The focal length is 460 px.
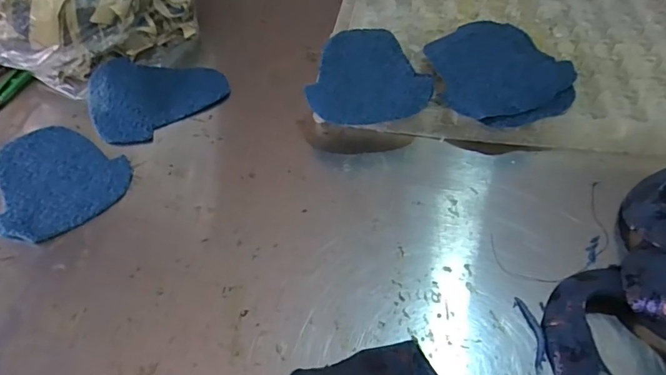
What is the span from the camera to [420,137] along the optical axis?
493 millimetres

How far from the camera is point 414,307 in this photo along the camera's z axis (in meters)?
0.37

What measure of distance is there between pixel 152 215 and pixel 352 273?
0.20m

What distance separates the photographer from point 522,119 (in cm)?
45.5

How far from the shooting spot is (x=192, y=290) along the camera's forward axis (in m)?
0.39

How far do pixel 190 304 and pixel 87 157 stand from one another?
0.739 ft

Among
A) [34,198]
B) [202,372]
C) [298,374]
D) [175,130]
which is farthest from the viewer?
[175,130]

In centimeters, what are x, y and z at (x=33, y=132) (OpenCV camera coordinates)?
(-34.0, -6.3, 52.3)

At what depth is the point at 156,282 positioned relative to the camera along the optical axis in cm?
39.2

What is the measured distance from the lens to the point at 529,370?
33.2 cm

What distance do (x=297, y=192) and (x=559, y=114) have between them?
0.27 metres

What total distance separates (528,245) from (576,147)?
0.442 feet

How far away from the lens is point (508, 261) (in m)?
0.39

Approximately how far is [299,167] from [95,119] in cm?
24.9

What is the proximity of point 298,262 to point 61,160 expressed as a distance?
0.29m

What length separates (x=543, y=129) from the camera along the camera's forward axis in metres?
0.46

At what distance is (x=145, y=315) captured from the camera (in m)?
0.38

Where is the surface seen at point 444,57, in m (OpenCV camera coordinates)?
(0.125, -0.145, 0.516)

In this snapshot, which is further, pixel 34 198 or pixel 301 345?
pixel 34 198

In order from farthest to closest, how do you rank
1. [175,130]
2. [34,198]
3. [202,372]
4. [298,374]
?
[175,130] → [34,198] → [202,372] → [298,374]

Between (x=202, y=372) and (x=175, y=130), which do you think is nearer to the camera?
(x=202, y=372)

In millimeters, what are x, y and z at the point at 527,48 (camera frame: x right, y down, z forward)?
(221, -158, 525)

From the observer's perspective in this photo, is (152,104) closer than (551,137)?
No
